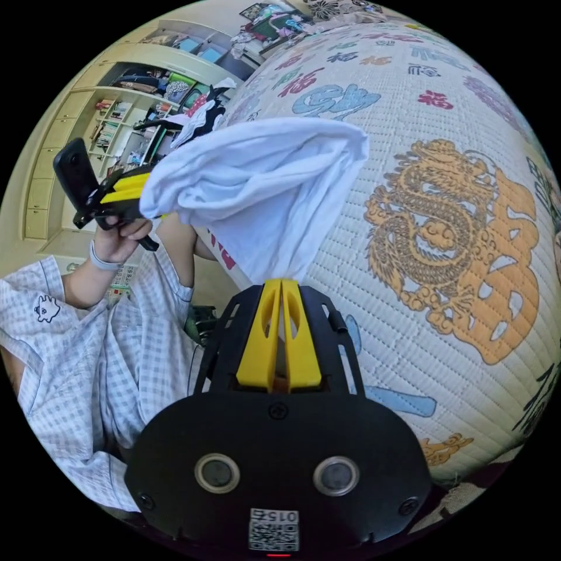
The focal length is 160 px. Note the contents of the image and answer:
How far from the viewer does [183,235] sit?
0.408 m

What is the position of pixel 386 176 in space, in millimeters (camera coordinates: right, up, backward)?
(80, 84, -94)

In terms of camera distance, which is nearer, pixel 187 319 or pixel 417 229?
pixel 417 229

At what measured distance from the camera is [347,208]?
11.8cm

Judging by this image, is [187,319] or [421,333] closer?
[421,333]

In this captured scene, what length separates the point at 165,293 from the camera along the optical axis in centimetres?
31.9

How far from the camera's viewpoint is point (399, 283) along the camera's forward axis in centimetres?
9.0

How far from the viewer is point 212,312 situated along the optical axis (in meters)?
0.961

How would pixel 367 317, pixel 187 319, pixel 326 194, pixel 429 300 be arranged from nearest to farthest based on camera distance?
pixel 429 300 < pixel 367 317 < pixel 326 194 < pixel 187 319

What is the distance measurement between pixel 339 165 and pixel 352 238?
68mm

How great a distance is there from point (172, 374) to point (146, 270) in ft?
0.956

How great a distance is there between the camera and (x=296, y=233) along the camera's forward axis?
5.58 inches

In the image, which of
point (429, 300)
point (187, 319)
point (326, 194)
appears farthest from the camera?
point (187, 319)

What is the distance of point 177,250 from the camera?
1.283ft

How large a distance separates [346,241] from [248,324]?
0.306 feet

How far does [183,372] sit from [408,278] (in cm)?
27.4

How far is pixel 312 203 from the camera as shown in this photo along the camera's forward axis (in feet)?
0.426

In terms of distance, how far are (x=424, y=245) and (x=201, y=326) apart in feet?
1.408

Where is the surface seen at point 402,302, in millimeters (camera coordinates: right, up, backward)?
(77, -11, -88)

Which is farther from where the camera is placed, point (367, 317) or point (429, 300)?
point (367, 317)

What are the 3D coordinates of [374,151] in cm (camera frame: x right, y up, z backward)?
(7.9, 11.4, -9.8)

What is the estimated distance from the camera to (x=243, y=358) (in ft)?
0.217

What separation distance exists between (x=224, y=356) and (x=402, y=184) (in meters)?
0.155
